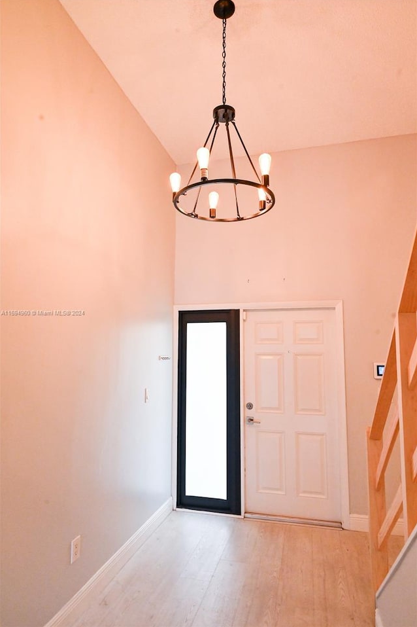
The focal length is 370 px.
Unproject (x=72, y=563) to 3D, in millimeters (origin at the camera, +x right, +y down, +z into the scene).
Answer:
(-784, 1434, 2135)

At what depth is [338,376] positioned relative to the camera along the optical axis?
3380 millimetres

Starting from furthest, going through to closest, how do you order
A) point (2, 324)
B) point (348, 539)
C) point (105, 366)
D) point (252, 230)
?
point (252, 230) → point (348, 539) → point (105, 366) → point (2, 324)

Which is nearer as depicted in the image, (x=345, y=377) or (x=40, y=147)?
(x=40, y=147)

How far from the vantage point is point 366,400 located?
3.30 metres

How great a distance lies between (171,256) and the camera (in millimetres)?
3839

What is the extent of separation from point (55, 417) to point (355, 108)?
10.6ft

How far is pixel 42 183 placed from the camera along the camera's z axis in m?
1.97

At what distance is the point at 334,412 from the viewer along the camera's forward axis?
133 inches

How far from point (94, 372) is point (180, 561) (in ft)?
5.08

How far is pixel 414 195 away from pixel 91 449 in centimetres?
339

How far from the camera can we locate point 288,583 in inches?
96.4

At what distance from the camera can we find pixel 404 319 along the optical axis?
1.68m

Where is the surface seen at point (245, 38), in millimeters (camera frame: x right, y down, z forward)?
(238, -1770, 2386)

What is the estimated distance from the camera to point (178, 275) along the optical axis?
3.90 m

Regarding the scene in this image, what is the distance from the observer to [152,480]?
10.6 feet

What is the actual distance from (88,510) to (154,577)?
2.31 feet

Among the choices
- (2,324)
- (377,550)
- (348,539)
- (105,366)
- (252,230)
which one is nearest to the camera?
(2,324)

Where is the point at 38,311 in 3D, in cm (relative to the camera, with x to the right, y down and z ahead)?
(-88, -1, 193)

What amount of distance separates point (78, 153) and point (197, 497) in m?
3.15

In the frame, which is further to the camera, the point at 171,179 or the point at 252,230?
the point at 252,230

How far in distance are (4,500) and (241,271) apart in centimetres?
270

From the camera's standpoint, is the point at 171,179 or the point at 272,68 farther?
the point at 272,68
